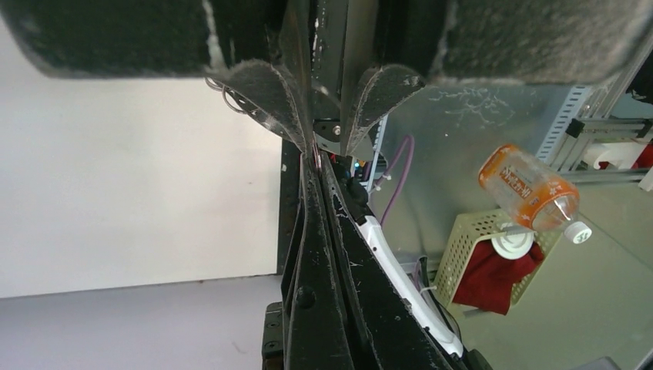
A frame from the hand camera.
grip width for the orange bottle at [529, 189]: 95 millimetres
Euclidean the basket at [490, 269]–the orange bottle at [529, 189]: 298 millimetres
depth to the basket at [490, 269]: 754 millimetres
